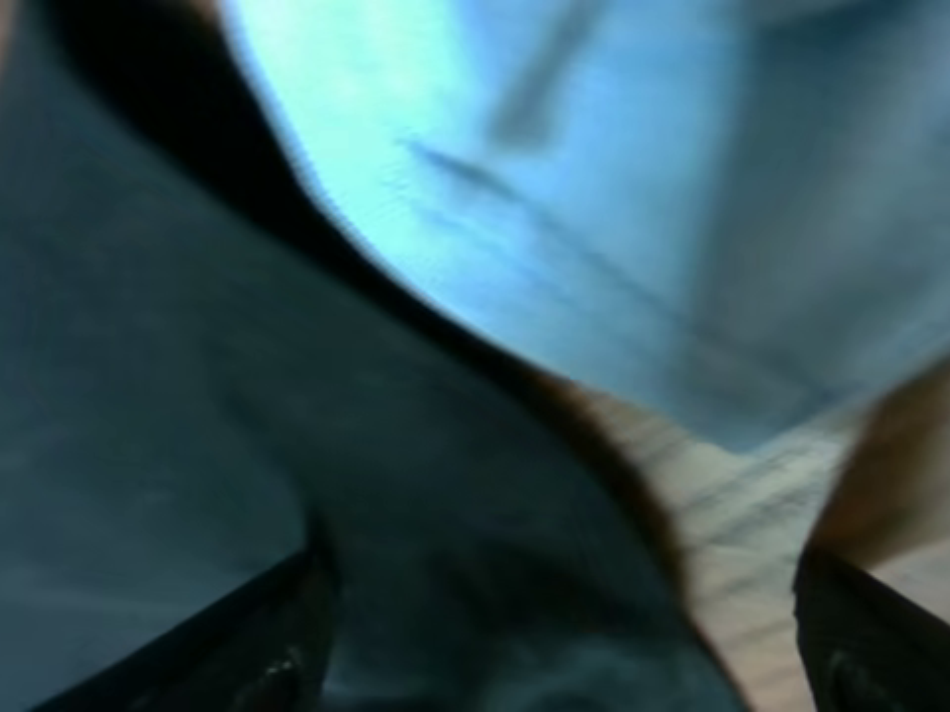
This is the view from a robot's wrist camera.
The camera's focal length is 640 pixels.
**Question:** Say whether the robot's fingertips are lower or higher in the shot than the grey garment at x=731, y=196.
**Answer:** lower

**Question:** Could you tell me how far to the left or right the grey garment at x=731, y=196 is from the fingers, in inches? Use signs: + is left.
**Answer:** -0.6

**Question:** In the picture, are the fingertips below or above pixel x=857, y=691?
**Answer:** above

